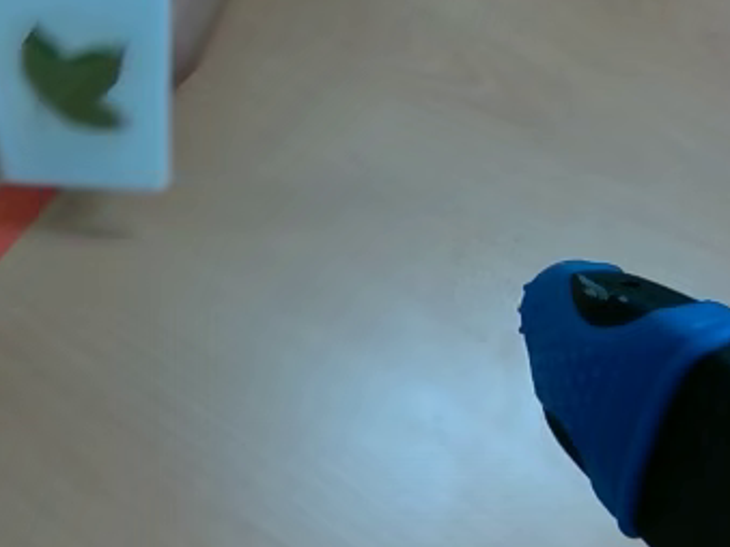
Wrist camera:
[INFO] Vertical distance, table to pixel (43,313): 0.0 cm
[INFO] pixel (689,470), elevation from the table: 22.2 cm
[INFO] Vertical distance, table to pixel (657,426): 22.0 cm
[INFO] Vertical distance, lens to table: 30.1 cm
